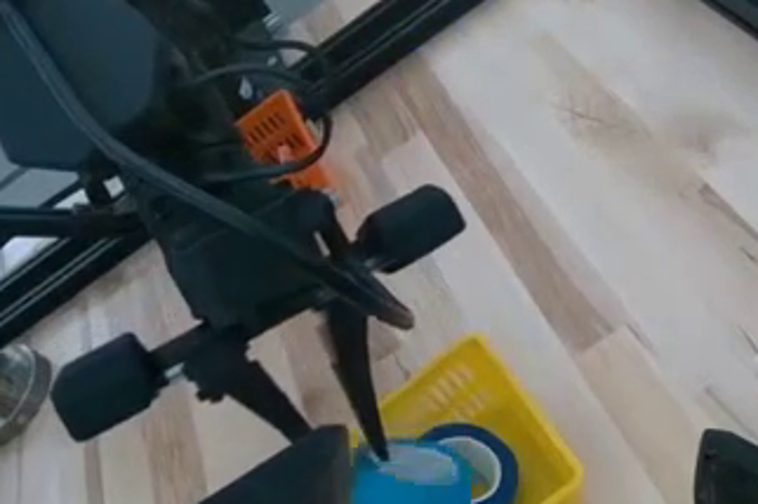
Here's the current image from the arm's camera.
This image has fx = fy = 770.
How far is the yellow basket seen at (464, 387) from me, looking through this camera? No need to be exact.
0.44 metres.
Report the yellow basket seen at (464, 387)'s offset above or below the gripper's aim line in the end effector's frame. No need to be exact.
Down: 0.13 metres.
